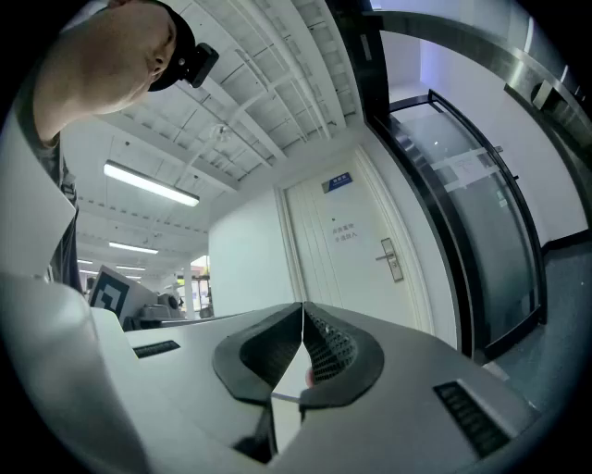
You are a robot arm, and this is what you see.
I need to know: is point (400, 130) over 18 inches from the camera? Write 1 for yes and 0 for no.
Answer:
1
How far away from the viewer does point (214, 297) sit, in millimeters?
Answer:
1728 millimeters
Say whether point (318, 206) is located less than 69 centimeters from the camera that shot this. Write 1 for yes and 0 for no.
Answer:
0
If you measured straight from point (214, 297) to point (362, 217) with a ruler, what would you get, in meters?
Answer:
2.118 meters
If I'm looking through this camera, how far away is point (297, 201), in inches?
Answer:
56.2 inches
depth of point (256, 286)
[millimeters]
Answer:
1392 millimeters
